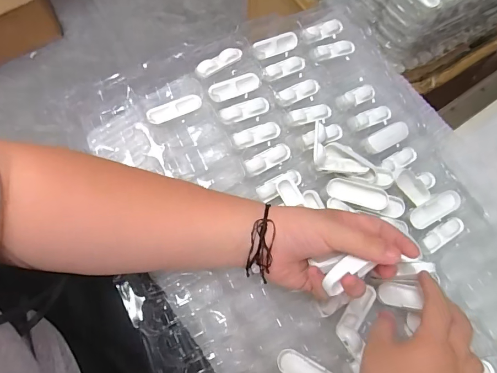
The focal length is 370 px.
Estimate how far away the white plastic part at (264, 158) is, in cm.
42.0
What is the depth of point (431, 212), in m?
0.42
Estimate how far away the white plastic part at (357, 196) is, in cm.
41.3
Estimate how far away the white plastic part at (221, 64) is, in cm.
43.7
